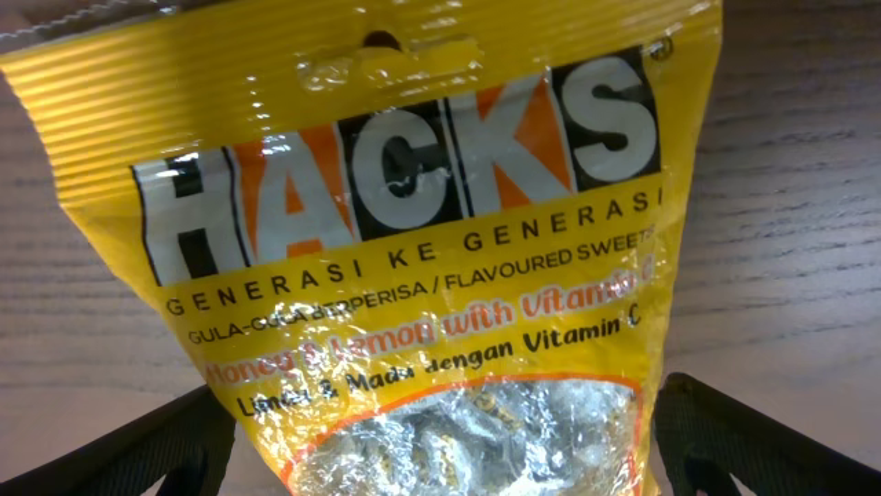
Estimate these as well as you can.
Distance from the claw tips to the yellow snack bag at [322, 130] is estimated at 61 millimeters.
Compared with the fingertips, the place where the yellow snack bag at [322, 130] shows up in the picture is higher.
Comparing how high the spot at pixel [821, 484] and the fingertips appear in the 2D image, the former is lower.
